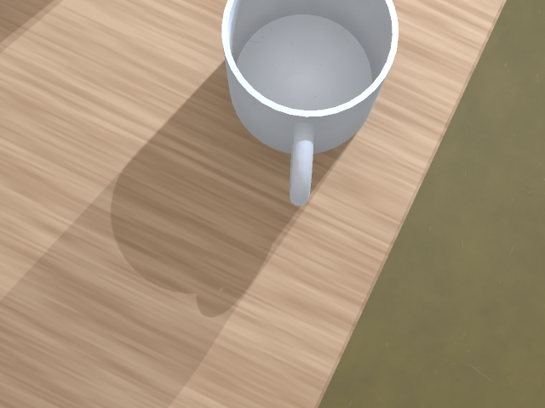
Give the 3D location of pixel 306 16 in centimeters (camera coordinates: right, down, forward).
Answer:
(2.0, -10.9, 55.4)

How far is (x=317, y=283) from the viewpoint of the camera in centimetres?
53.6

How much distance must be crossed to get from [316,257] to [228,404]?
95 millimetres

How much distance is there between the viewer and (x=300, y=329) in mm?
533

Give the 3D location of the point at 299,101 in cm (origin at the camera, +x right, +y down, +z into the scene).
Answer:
(1.5, -5.9, 54.7)

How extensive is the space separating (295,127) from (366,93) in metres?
0.039

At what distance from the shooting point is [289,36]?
553 millimetres

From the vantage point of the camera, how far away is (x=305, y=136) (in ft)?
1.524

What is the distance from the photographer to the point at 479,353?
1439mm

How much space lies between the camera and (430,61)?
0.555 m

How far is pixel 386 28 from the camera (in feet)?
1.572

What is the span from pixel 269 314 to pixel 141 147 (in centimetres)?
12.1

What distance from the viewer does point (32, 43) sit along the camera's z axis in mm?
555

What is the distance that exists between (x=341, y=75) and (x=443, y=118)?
6.4 cm

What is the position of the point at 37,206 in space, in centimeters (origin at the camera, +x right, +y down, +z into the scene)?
(-13.4, 0.2, 54.2)

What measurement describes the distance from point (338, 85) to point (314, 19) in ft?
0.136

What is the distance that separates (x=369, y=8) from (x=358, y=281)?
0.498ft

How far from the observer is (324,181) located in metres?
0.545
